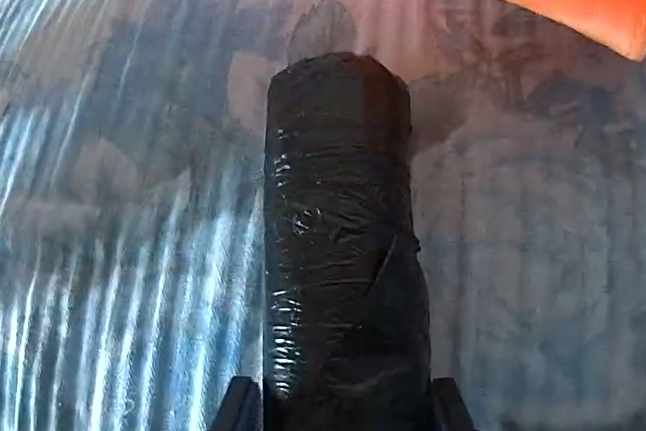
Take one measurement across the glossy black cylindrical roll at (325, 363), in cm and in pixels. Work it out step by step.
True size ~ 3.7 cm
Edge pixels: (262, 364), (430, 362)
Apparent size = sqrt((430 - 262)**2 + (364 - 362)**2) = 168 px
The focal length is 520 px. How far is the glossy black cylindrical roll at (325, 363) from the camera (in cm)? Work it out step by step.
Depth = focal length * true size / apparent size = 520 * 3.7 / 168 = 11.5 cm
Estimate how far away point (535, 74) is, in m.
0.145
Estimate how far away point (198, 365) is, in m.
0.138
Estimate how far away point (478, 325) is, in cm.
12.9
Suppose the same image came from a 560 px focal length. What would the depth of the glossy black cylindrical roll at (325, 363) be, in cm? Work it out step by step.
Depth = focal length * true size / apparent size = 560 * 3.7 / 168 = 12.3 cm
